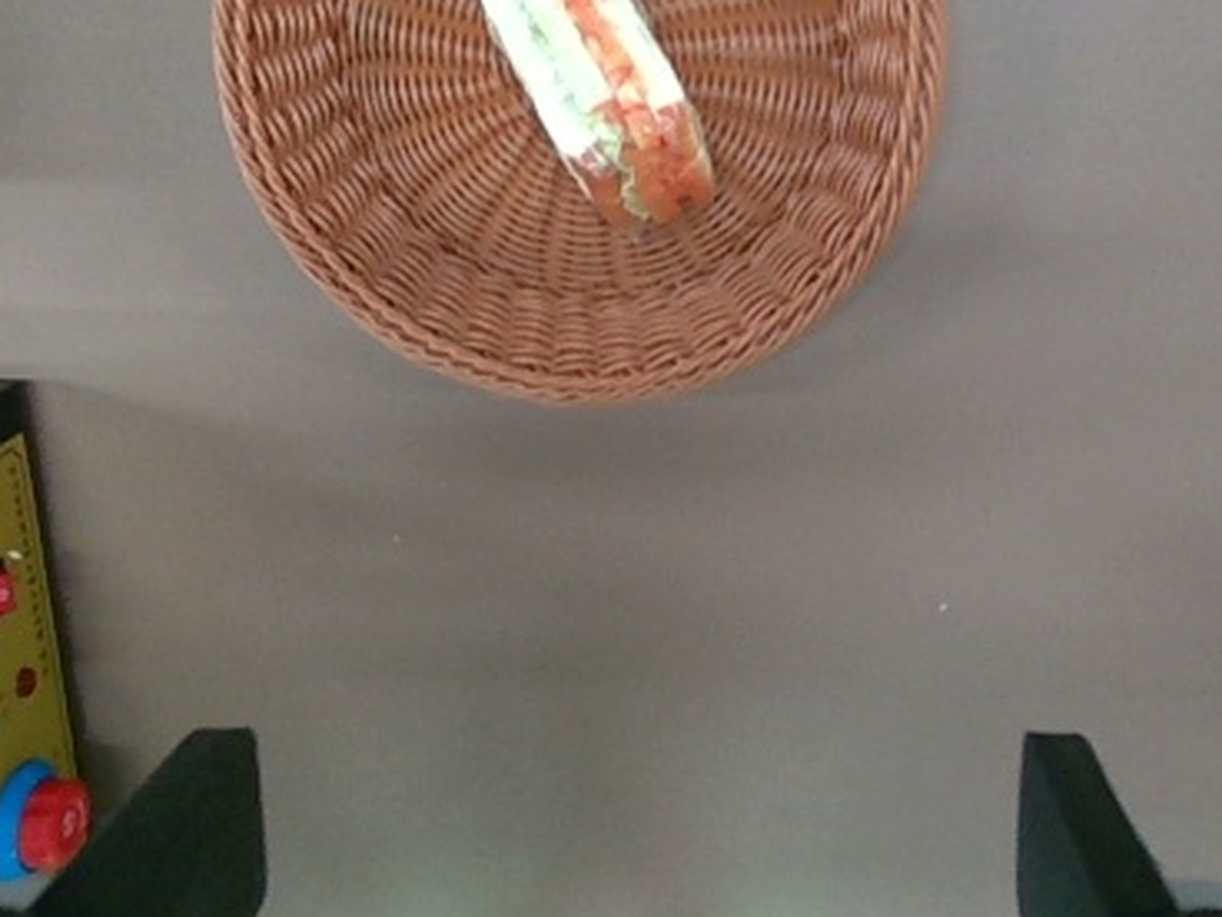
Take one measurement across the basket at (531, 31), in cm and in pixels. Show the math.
Real span ≈ 29.0 cm
Edges: (217, 31), (944, 31)
Apparent span = 944 - 217 = 727 px
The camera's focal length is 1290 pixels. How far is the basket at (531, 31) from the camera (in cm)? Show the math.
Depth = focal length * real span / apparent span = 1290 * 29.0 / 727 = 51.5 cm
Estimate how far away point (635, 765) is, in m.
0.675
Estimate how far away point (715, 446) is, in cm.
62.3
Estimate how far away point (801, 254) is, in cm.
55.9
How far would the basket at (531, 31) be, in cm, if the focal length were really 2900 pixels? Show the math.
Depth = focal length * real span / apparent span = 2900 * 29.0 / 727 = 115.7 cm
